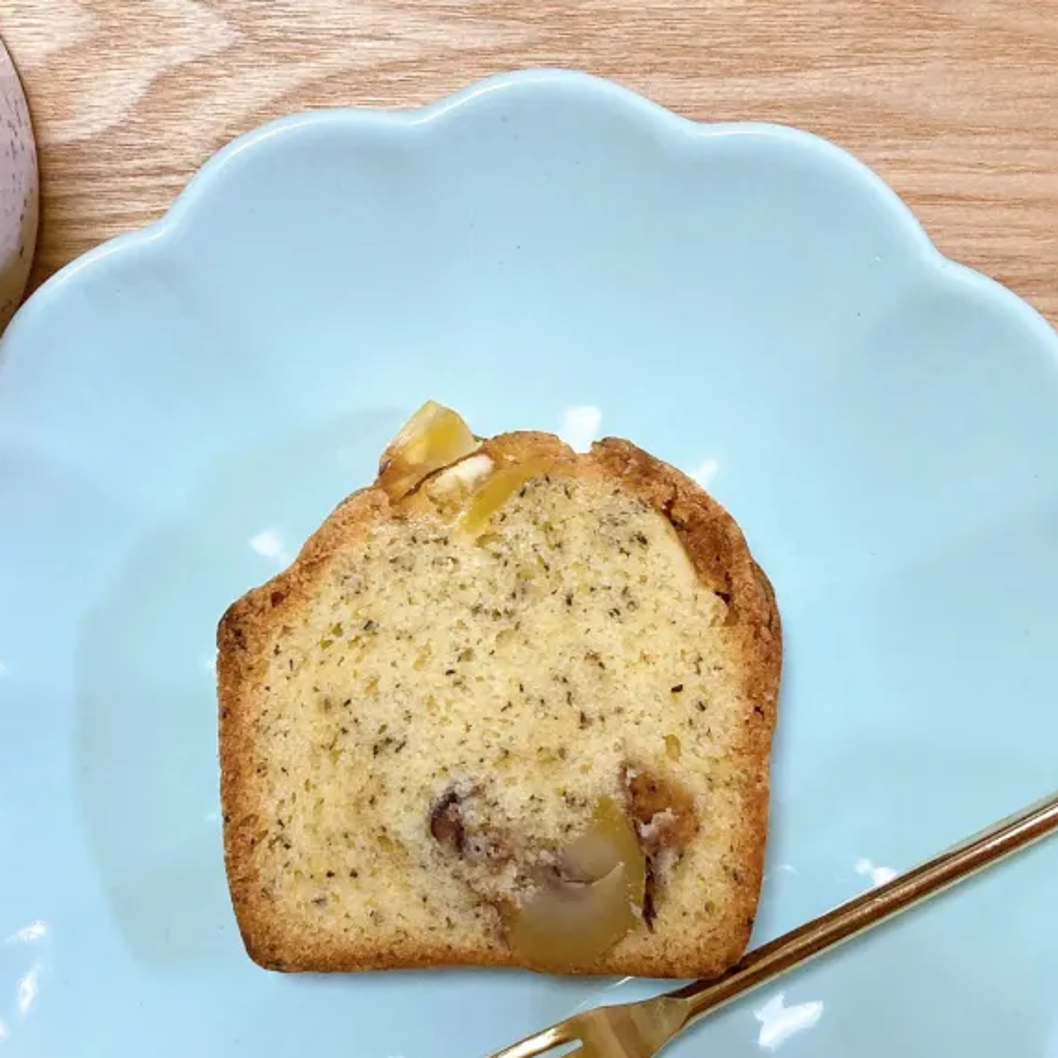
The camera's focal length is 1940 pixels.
[request] Please work out how wide the slice of cake at pixel (502,720) is.
a: 0.221 meters
b: 0.155 meters
c: 0.077 meters
d: 0.109 meters
[reply] c
[request] Find the depth of the fork handle at pixel (955,866).
a: 0.269 meters
b: 0.162 meters
[reply] a
